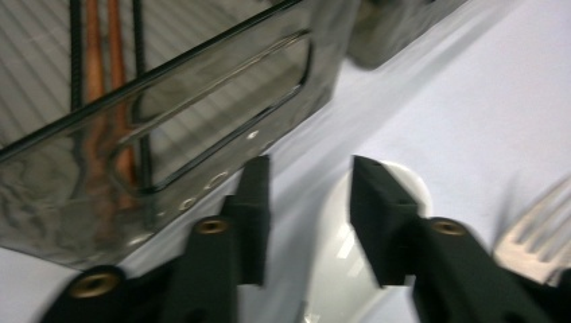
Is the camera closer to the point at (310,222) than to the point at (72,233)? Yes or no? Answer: No.
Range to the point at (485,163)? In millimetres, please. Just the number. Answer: 155
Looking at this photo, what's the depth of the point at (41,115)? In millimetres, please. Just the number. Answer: 154
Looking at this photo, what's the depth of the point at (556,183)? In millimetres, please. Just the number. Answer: 151
